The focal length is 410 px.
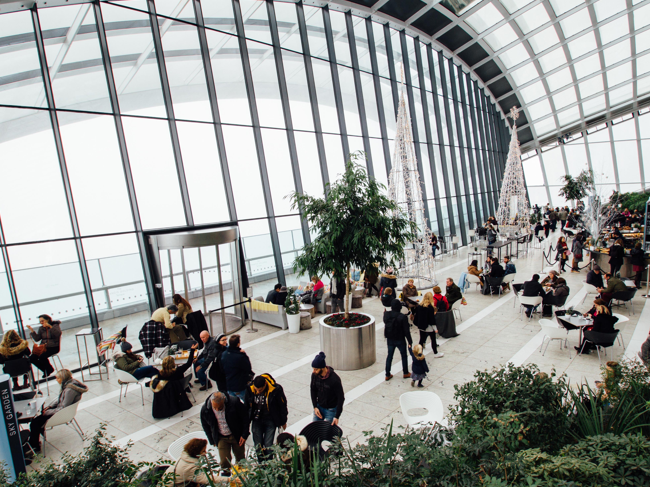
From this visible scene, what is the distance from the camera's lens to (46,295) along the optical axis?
8.87 m

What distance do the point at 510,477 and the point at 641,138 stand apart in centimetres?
3852

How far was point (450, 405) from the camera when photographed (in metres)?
4.08

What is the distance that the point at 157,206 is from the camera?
34.9 feet

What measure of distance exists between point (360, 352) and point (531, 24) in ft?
81.6

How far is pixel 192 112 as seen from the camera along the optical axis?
449 inches

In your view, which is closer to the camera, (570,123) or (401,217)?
(401,217)

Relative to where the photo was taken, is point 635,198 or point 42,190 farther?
point 635,198

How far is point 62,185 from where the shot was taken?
924 cm

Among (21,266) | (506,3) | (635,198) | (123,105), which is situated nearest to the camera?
(21,266)

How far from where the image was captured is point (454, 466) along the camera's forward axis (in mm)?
3005

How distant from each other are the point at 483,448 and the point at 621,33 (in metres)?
31.0

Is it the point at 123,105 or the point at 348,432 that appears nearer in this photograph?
the point at 348,432

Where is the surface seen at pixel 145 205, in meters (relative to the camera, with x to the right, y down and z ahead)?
(-4.47, -0.94, 10.43)

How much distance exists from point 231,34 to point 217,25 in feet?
1.48

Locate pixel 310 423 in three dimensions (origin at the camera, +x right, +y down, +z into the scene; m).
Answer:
(-0.16, 2.02, 4.57)

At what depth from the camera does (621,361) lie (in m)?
6.82

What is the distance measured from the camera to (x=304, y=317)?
10.8 meters

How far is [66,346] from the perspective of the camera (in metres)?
9.21

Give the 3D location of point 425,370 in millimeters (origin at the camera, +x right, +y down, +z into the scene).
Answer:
(1671, 2111, 6711)

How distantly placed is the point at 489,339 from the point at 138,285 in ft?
27.5

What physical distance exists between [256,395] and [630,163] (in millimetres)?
38501

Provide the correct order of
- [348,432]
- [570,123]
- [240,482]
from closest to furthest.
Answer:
[240,482], [348,432], [570,123]
